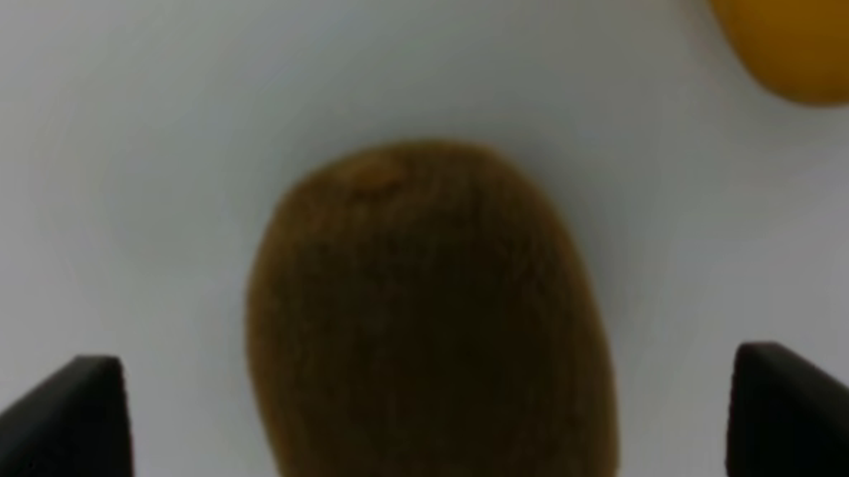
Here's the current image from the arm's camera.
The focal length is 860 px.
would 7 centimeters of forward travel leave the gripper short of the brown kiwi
No

